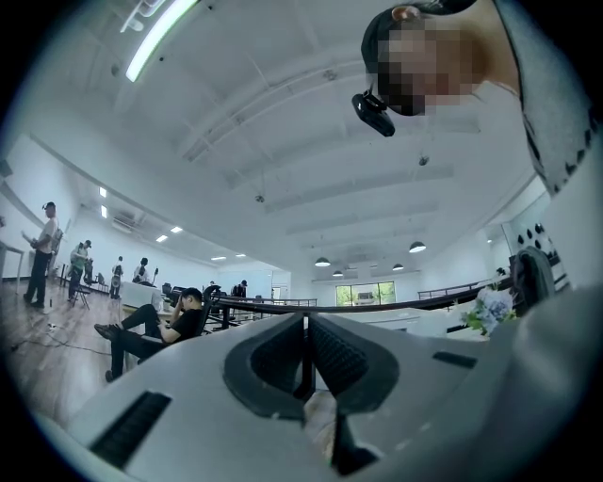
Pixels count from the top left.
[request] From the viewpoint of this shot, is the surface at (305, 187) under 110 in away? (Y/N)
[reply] N
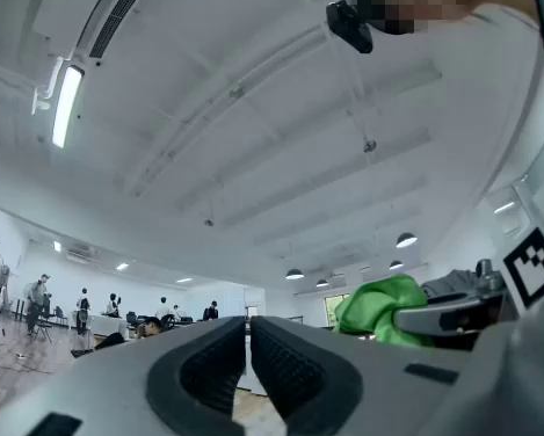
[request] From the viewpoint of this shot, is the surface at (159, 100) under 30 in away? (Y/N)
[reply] N
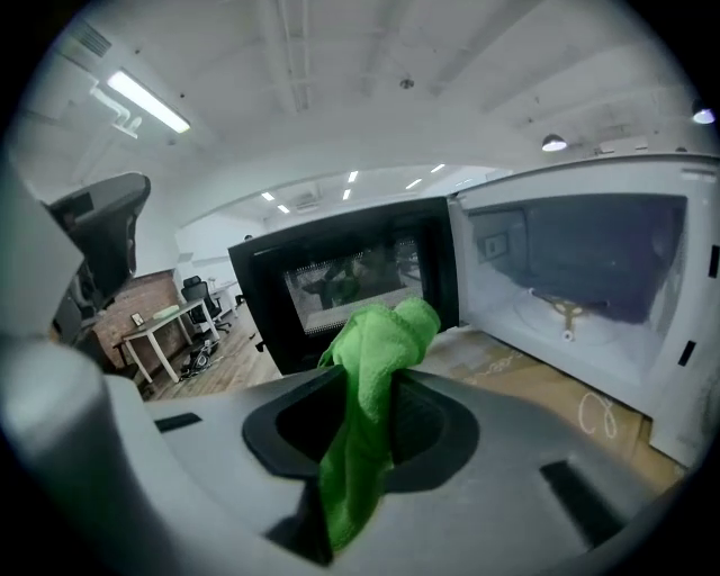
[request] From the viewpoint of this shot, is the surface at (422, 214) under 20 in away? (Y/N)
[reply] Y
